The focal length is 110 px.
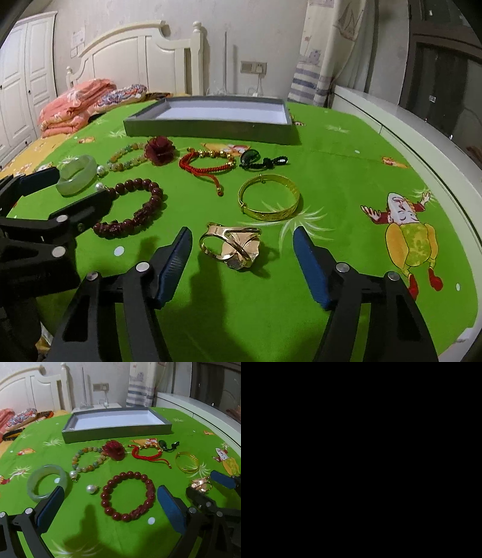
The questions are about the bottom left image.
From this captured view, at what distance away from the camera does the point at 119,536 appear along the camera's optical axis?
112mm

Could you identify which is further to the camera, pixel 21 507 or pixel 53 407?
pixel 53 407

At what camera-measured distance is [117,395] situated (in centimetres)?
113.8

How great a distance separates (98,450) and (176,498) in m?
0.18

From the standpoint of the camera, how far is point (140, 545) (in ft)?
0.34

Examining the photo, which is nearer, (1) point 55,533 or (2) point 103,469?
(1) point 55,533

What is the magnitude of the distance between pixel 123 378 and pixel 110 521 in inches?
52.50

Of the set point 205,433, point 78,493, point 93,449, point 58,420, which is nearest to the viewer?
point 78,493

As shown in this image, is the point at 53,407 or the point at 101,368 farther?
the point at 53,407

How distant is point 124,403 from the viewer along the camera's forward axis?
122.2cm

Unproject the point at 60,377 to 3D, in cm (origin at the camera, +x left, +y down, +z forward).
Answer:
(60.4, -85.2, 79.8)

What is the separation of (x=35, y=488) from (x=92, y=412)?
1.064 feet

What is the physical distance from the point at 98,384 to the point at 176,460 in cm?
119.7

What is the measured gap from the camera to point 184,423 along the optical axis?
37.8 cm

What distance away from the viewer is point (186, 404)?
0.48m

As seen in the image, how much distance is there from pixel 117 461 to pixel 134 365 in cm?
99.2

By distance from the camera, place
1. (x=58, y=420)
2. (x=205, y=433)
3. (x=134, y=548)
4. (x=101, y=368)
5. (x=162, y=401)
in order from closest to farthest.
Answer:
(x=134, y=548) → (x=205, y=433) → (x=58, y=420) → (x=162, y=401) → (x=101, y=368)

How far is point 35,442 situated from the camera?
10.43 inches

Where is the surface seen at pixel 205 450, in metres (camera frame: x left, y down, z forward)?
(-0.237, -0.024, 0.247)

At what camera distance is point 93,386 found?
39.85 inches

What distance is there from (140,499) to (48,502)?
11.9 centimetres

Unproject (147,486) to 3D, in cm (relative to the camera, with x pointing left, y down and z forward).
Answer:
(-4.0, 4.0, 16.0)

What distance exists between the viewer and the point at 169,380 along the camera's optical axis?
2.226ft
